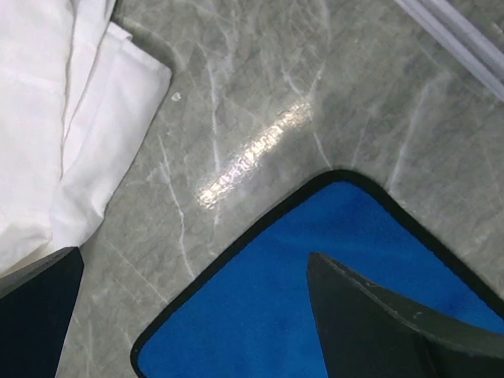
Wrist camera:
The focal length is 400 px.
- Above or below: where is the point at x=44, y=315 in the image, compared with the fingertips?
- Below
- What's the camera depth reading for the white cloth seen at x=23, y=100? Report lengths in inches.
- 13.1 inches
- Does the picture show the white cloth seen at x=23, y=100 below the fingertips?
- No
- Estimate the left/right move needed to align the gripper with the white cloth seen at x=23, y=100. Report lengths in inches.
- Left: 6.0 inches
